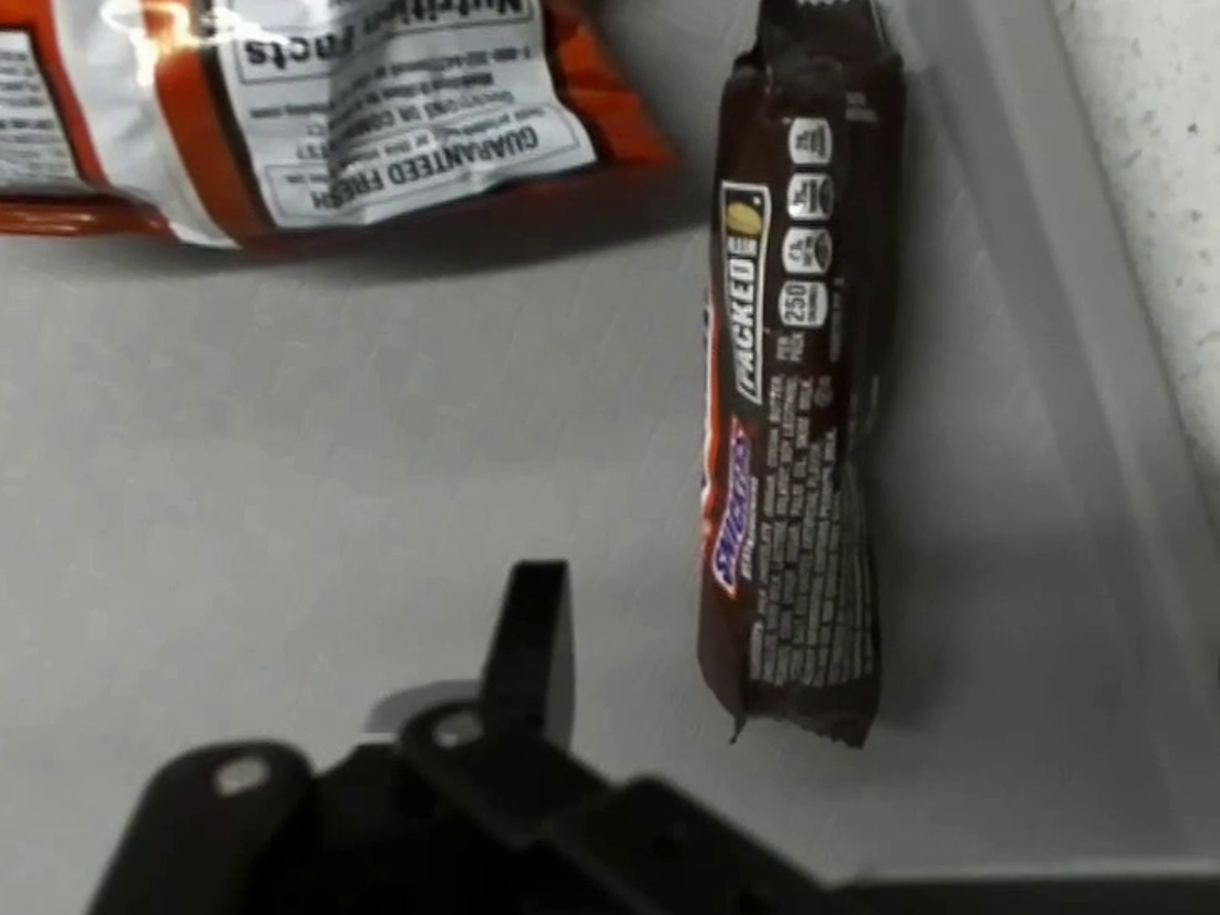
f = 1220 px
The actual length of the dark brown candy bar at column 812, row 112 is close to thirteen centimetres.
The real-world width of the dark brown candy bar at column 812, row 112 is close to three centimetres.
The actual distance between the gray tray at column 61, row 509 and the dark brown candy bar at column 812, row 112 is close to seventeen centimetres.
In this photo, of the gray tray at column 61, row 509 and the dark brown candy bar at column 812, row 112, the one closer to the camera is the dark brown candy bar.
